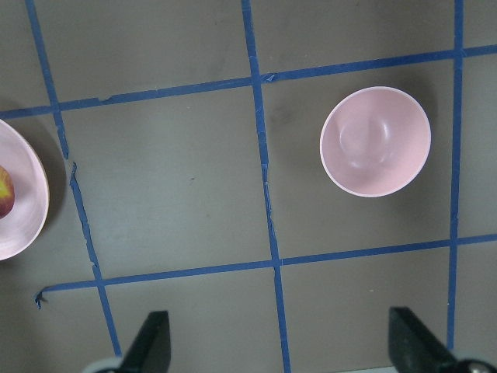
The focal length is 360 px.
Q1. A puck slides from the apple horizontally toward the right border of the image. Will it go over the image's central vertical line?
A1. Yes.

Q2. Would a gripper entering from the right border of the photo reach the apple sooner than one entering from the left border?
A2. No.

